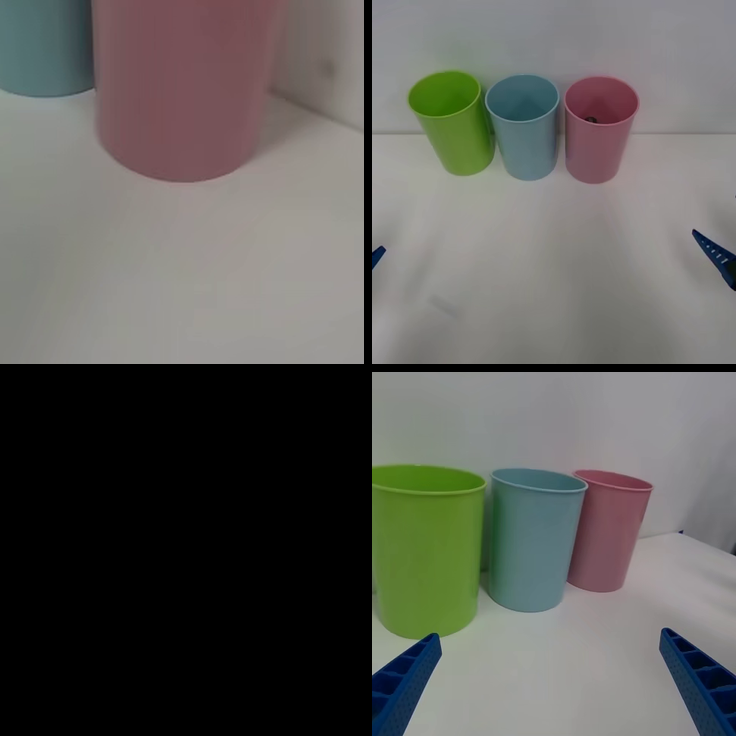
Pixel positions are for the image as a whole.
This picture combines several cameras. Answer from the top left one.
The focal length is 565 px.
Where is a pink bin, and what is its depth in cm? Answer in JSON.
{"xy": [191, 55], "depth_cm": 39.9}
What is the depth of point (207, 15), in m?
0.38
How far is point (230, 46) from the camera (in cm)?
39.9
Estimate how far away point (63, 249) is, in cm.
40.5
